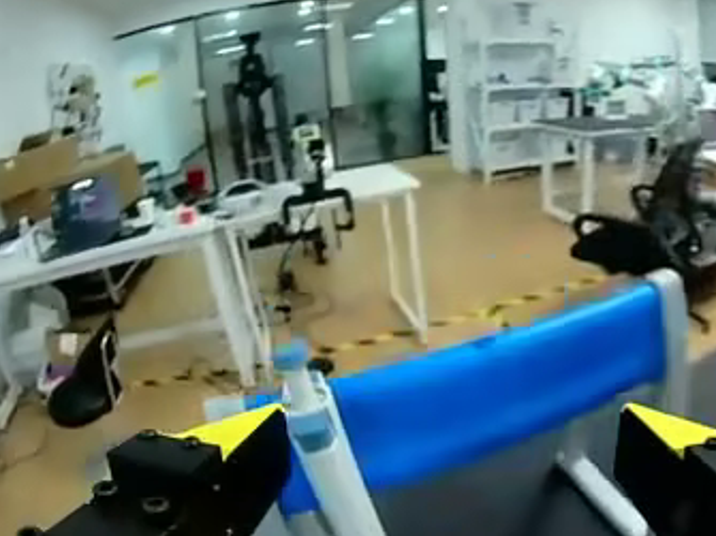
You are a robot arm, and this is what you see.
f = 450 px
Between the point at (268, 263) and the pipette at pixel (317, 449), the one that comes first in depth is the pipette at pixel (317, 449).
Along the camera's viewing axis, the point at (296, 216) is 168 cm out.
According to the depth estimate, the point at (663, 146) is 230 cm from the camera.
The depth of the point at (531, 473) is 44 cm.
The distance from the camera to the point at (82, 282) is 273 cm.
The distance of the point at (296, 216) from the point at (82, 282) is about 202 cm.
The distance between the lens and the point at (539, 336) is 24 cm.
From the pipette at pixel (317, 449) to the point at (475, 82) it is 471 cm.
